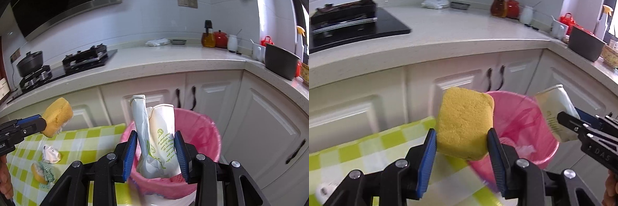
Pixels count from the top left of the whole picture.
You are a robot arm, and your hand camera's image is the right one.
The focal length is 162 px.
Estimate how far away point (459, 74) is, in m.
0.432
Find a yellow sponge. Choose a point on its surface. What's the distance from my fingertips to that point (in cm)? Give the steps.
Where the fingertips would meet: pixel (461, 135), depth ≈ 13.1 cm
Yellow sponge: pixel (465, 124), depth ≈ 12.9 cm
Ahead = object depth - fingertip depth = 12.9 - 13.1 = -0.2 cm
Right of the fingertips ≈ 0.3 cm
Down from the fingertips ≈ -1.0 cm
Distance = √(ahead² + right² + down²) = √((-0.2)² + 0.3² + (-1.0)²) = 1.1 cm
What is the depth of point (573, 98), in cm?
57.3
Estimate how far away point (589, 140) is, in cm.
12.5
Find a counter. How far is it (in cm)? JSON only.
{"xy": [463, 26], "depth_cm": 44.7}
